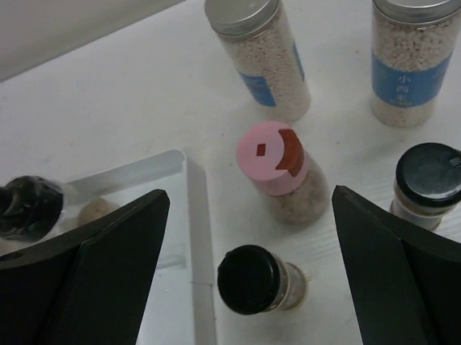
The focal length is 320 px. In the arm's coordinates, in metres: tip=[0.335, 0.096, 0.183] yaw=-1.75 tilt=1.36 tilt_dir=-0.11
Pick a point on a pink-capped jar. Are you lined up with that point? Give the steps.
Pink-capped jar: at (272, 157)
Spot straight below the gripper: (312, 253)
Offset right in the image ≈ -0.005 m
Offset up in the image ≈ 0.048 m
Image right, in the arm's axes = (cos(yaw), sin(yaw)) = (cos(-1.75), sin(-1.75)) = (-0.178, -0.984)
Image up, in the arm's axes = (-sin(yaw), cos(yaw)) = (0.984, -0.178)
Move = offset right × image right + offset up × image up = -0.005 × (-0.178, -0.984) + 0.048 × (0.984, -0.178) = (0.048, -0.004) m
New position = tip + move = (0.335, 0.096) + (0.048, -0.004) = (0.383, 0.092) m
Length of the move = √(0.048² + (-0.004)²) = 0.048 m
Lined up (within 0.02 m)? 0.048 ≥ 0.02, so no
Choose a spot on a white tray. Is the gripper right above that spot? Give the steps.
White tray: at (179, 316)
Spot straight below the gripper: (312, 253)
Offset right in the image ≈ -0.130 m
Offset up in the image ≈ -0.050 m
Image right, in the arm's axes = (cos(yaw), sin(yaw)) = (cos(-1.75), sin(-1.75)) = (-0.178, -0.984)
Image up, in the arm's axes = (-sin(yaw), cos(yaw)) = (0.984, -0.178)
Move = offset right × image right + offset up × image up = -0.130 × (-0.178, -0.984) + (-0.050) × (0.984, -0.178) = (-0.026, 0.137) m
New position = tip + move = (0.335, 0.096) + (-0.026, 0.137) = (0.309, 0.233) m
Length of the move = √((-0.026)² + 0.137²) = 0.139 m
Lined up (within 0.02 m)? 0.139 ≥ 0.02, so no
